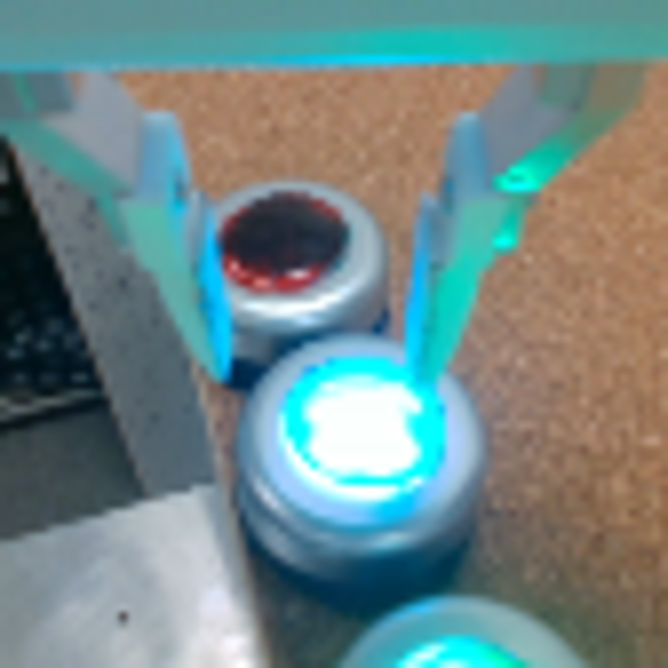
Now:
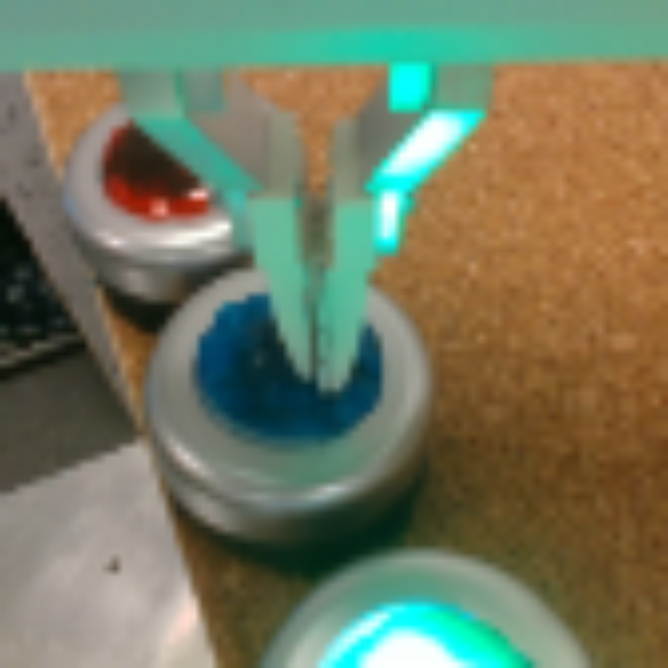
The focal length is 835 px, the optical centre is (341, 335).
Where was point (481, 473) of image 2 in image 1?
[519, 542]
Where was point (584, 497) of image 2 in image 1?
[609, 573]
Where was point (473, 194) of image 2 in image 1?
[525, 298]
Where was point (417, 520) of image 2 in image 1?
[460, 578]
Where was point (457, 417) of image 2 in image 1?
[500, 491]
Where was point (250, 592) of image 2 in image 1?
[308, 625]
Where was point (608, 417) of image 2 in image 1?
[634, 505]
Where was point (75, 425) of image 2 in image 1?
[84, 480]
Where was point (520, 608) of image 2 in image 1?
[555, 654]
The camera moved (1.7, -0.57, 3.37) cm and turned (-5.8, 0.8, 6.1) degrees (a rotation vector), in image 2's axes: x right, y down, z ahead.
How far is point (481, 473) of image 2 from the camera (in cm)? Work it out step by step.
In image 1: (519, 542)
Lens distortion: small
Without the rotation = (519, 542) rotated by (5.8, -0.8, -6.1) degrees = (520, 435)
Shift in x = 520 - 481 = 39 px
Pixels from centre = 520 - 341 = 179 px
Depth = (focal length × move right - pixels from centre × move ahead) / shift = (835 × 1.7 - 179 × 3.37) / 39 = (1419.5 - 603.23) / 39 = 816.27 / 39 = 20.9 cm
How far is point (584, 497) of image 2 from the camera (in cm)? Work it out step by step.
In image 1: (609, 573)
Lens distortion: small
Without the rotation = (609, 573) rotated by (5.8, -0.8, -6.1) degrees = (609, 455)
Shift in y = 455 - 497 = -42 px
Pixels from centre = 455 - 335 = 120 px
Depth = (focal length × move down - pixels from centre × move ahead) / shift = (835 × (-0.57) - 120 × 3.37) / (-42) = (-475.95 - 404.4) / (-42) = -880.35 / (-42) = 21.0 cm
